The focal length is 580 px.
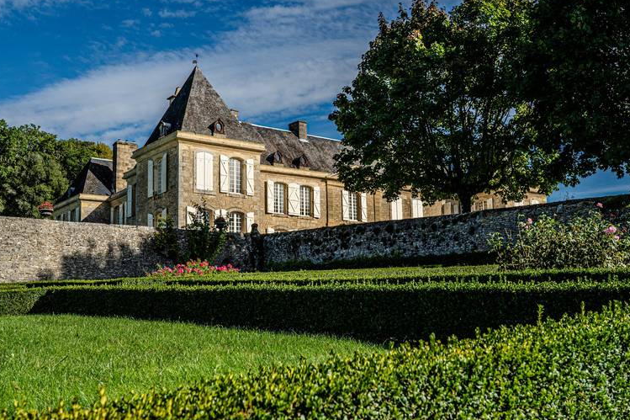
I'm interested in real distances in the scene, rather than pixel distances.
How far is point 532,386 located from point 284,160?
3187cm

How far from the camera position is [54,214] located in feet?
136

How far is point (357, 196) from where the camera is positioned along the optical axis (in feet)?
120

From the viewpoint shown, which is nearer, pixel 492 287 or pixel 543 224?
pixel 492 287

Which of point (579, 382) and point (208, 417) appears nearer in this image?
point (208, 417)

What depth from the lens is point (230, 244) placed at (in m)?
25.9

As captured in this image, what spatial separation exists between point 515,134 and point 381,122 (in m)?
5.25

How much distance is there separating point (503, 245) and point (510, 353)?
13.9 m

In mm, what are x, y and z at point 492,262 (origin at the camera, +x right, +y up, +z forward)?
(5427, -1593, 17838)

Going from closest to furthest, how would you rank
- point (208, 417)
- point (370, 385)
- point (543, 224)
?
point (208, 417), point (370, 385), point (543, 224)

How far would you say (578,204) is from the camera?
55.6 ft

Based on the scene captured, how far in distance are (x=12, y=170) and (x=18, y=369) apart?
33.9 metres

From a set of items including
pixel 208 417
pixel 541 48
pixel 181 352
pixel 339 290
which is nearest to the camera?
pixel 208 417

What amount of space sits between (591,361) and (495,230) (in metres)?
15.1

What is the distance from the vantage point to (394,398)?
289cm

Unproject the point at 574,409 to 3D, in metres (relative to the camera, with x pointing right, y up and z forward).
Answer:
(1.66, -1.28, 3.75)

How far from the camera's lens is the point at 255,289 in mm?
10027

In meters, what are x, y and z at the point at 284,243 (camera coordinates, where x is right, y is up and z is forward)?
(-1.31, -1.46, 25.21)

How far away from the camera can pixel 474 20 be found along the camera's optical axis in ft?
74.9

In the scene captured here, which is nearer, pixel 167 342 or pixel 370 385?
pixel 370 385

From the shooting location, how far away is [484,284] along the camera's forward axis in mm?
8121

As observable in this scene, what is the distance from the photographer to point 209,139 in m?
29.7

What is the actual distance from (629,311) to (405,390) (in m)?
3.08
